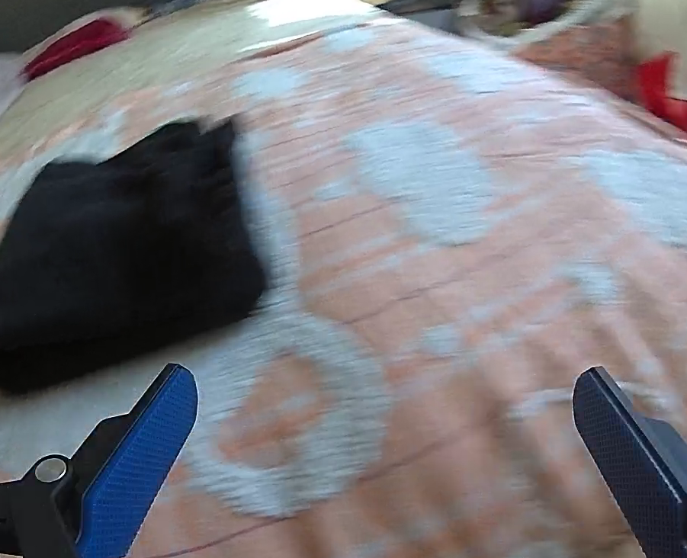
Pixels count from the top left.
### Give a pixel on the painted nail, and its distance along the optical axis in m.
I don't see the painted nail anywhere in the frame.

